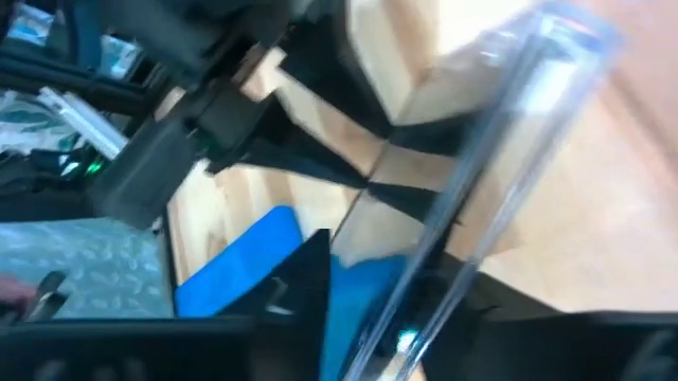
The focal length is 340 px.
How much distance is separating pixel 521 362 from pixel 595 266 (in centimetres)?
10.9

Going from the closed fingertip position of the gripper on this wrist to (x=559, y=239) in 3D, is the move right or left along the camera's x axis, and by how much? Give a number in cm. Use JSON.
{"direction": "right", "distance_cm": 8.0}

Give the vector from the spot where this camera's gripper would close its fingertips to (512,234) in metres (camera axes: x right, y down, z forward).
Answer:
(0.067, 0.001, 0.042)

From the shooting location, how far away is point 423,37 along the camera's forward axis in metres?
0.185

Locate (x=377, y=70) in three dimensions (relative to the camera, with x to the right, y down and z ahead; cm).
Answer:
(2.4, -7.2, 20.4)

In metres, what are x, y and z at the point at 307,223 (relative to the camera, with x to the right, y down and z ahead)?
(-0.021, 0.023, 0.237)

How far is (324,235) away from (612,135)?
117 millimetres

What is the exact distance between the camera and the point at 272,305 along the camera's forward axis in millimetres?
61

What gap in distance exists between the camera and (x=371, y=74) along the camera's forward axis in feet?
0.680

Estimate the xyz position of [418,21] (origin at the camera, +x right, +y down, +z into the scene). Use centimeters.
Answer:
(4.4, -9.2, 18.5)

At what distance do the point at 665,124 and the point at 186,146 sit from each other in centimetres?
17.8

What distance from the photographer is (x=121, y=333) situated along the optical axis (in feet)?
0.111

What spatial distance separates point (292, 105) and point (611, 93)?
0.623 ft

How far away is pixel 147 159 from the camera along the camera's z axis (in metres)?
0.134

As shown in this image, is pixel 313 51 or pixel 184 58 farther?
pixel 313 51

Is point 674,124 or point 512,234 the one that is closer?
point 674,124

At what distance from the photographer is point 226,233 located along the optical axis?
0.307 meters

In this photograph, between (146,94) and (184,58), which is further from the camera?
(146,94)

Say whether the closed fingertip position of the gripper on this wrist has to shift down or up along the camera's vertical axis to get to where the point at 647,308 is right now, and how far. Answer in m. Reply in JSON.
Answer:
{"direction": "down", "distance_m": 0.024}

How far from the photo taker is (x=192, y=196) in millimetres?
355

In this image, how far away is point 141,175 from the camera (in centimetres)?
13.4

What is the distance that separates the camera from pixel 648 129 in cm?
12.3

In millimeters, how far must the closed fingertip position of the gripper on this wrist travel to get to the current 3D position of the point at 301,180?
142

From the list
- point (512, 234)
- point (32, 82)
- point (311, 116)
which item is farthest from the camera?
point (32, 82)

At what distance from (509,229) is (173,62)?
0.498 feet

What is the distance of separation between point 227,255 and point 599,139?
26.7 cm

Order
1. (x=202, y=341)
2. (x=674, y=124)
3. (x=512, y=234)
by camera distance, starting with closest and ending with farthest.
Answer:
(x=202, y=341) < (x=674, y=124) < (x=512, y=234)
